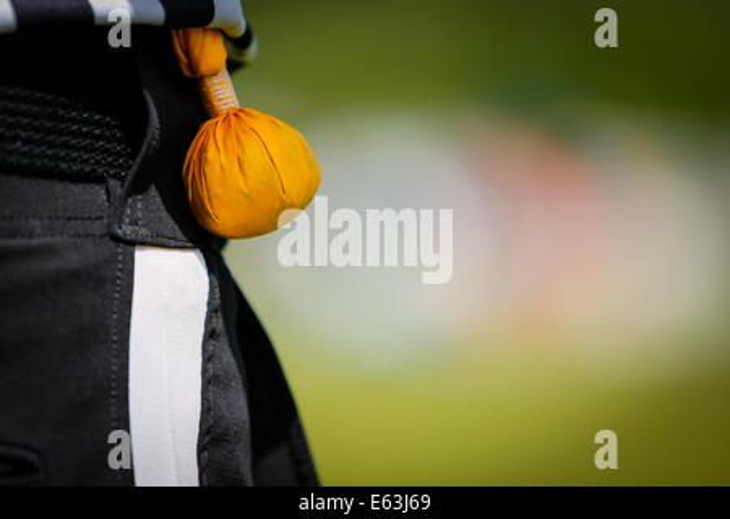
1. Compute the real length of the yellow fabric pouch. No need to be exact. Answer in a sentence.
Along its longest axis, the yellow fabric pouch measures 4 in.
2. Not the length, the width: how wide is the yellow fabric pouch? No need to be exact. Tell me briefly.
The yellow fabric pouch is roughly 2 in across.
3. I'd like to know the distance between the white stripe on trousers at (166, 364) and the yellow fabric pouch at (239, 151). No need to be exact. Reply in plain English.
Straight-line distance, the white stripe on trousers at (166, 364) to the yellow fabric pouch at (239, 151): 4 in.
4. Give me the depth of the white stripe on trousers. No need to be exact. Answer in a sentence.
The camera depth at the white stripe on trousers is 15 in.
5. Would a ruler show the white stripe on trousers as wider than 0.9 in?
yes
